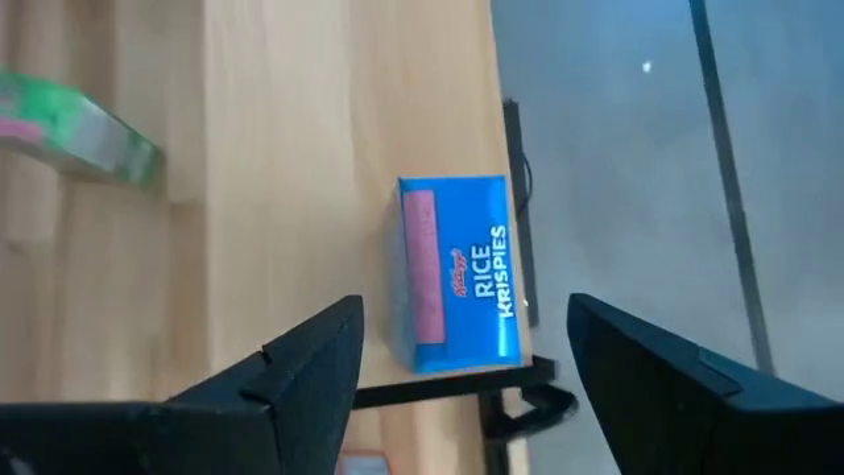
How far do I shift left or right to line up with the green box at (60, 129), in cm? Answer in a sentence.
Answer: Taken left-right from the claw, the green box at (60, 129) is located 24.6 cm to the left.
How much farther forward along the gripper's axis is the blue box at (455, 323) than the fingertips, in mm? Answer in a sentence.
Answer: Along the gripper's pointing direction, the blue box at (455, 323) lies ahead of the fingertips by 31 mm.
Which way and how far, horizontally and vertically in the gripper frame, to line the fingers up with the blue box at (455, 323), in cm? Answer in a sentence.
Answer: The alignment correction needed for the blue box at (455, 323) in the end effector's frame is 0.2 cm to the left and 2.3 cm down.
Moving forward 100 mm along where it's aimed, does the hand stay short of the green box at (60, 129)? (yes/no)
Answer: Yes
